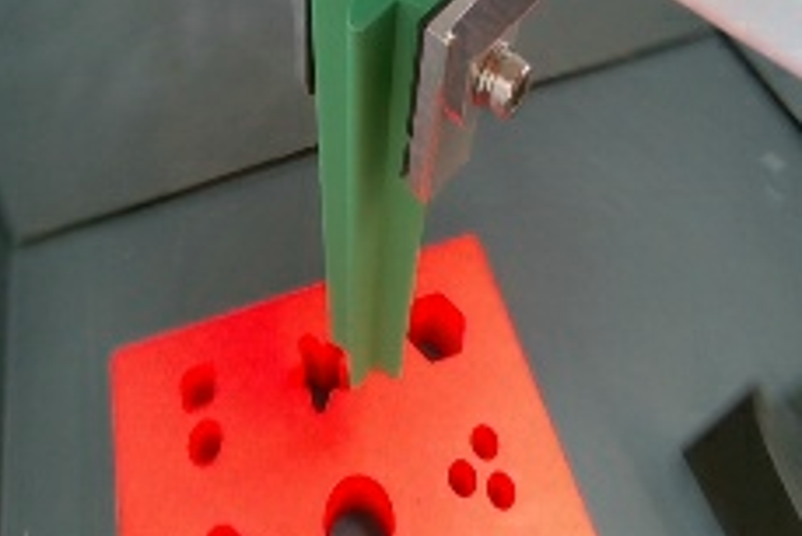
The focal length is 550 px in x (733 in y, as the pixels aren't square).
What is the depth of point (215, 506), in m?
0.278
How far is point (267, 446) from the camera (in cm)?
29.2
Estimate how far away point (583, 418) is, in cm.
35.0
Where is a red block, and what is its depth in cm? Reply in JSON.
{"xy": [243, 432], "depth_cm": 29.5}
